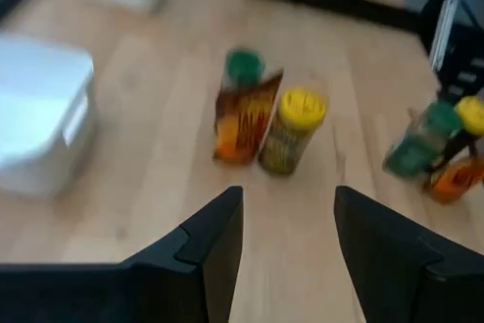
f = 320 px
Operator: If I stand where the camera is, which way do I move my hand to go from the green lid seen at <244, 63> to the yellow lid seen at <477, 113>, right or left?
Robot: Right.
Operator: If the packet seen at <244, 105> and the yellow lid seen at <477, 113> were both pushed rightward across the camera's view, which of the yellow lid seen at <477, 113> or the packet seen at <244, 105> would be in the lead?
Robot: The yellow lid.
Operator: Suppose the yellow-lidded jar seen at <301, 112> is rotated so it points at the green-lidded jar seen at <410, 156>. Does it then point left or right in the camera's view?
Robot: Right.
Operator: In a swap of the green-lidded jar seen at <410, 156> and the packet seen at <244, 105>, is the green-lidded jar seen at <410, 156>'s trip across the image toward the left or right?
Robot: Left.
